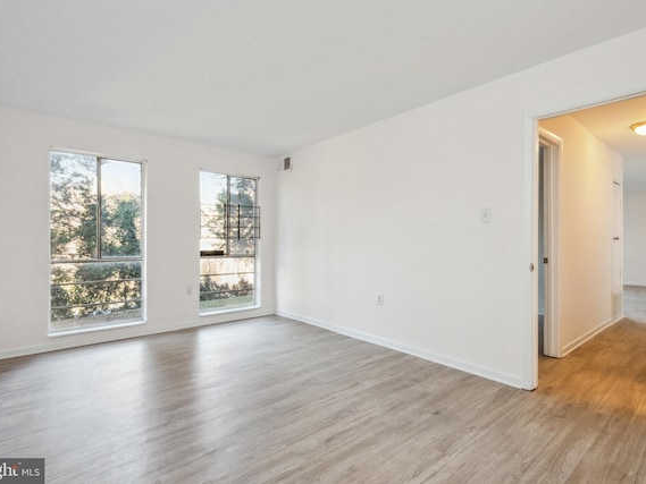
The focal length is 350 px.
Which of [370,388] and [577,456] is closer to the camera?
[577,456]

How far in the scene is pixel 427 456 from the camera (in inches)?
74.2

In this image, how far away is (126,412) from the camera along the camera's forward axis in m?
2.40

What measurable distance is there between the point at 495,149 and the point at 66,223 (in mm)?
4541

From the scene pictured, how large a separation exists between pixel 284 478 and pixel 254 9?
8.43 feet

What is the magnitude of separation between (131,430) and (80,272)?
2.64 m

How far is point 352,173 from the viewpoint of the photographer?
431 cm

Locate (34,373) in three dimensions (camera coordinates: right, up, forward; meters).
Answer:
(-2.57, -1.17, 3.14)

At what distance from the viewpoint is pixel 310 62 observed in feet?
8.70

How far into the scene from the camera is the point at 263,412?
7.85 ft

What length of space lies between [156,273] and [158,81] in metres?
2.47

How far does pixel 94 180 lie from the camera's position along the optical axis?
13.6ft

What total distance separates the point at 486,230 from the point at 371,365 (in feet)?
5.31

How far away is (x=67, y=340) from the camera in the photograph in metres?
3.92

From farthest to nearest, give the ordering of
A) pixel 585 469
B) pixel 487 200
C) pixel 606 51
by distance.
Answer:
pixel 487 200 > pixel 606 51 > pixel 585 469

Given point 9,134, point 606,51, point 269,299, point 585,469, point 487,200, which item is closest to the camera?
point 585,469

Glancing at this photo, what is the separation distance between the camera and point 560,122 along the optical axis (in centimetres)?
351

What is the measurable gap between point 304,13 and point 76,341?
4.12 metres

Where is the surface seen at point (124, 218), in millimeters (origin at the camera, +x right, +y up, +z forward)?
(-2469, 297, 4361)

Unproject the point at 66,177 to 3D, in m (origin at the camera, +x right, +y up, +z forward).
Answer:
(-2.91, 0.74, 3.99)

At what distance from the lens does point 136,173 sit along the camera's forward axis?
446cm

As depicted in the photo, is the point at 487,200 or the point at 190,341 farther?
the point at 190,341
